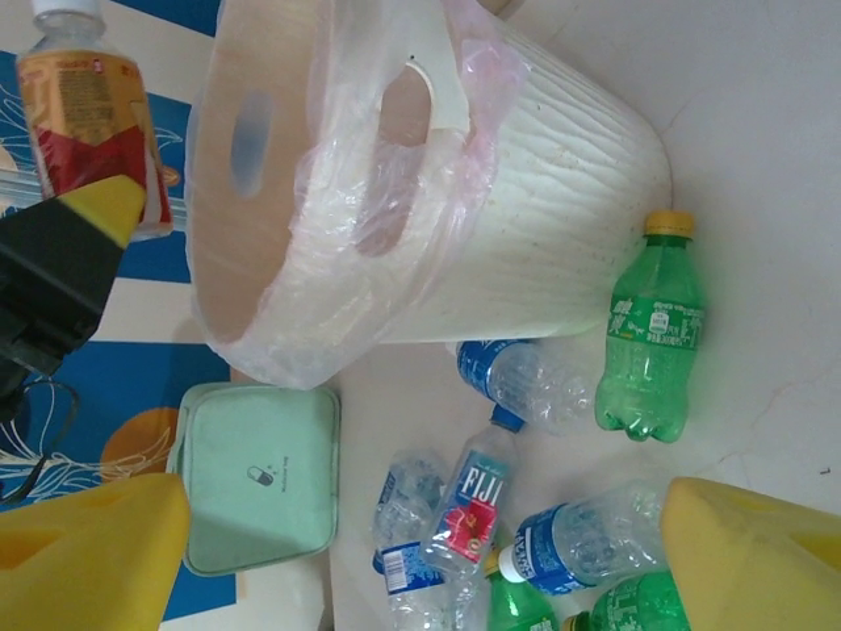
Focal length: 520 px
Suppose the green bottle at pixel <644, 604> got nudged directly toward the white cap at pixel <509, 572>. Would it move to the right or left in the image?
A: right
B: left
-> B
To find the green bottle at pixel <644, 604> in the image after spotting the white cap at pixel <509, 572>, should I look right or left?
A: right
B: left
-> A
